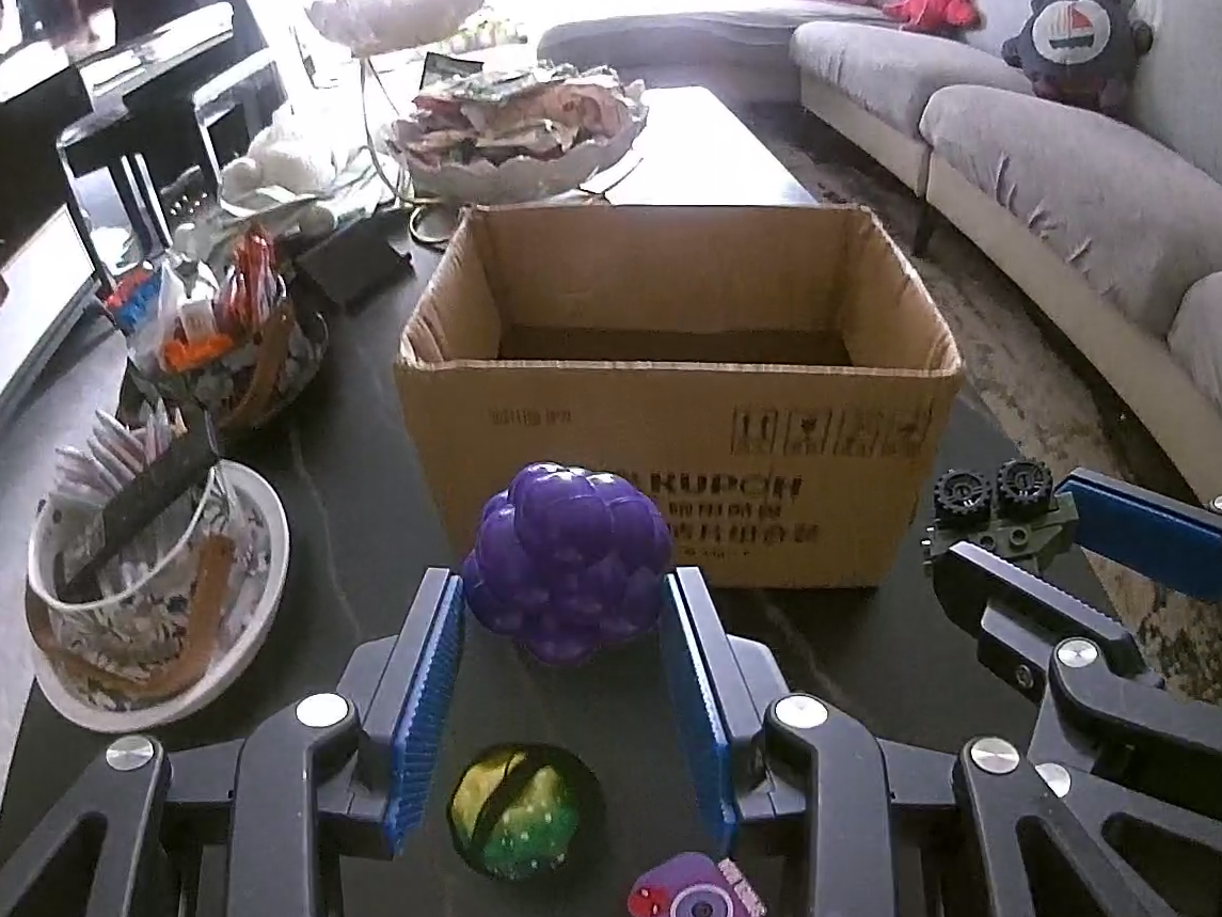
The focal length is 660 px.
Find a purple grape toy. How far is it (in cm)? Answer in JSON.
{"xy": [567, 564], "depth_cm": 10.8}
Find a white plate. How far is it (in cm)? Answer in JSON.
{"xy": [258, 496], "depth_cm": 39.8}
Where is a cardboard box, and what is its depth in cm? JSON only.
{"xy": [697, 318], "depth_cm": 37.1}
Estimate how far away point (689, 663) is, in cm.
9.5
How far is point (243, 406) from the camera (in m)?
0.438
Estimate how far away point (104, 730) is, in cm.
27.3
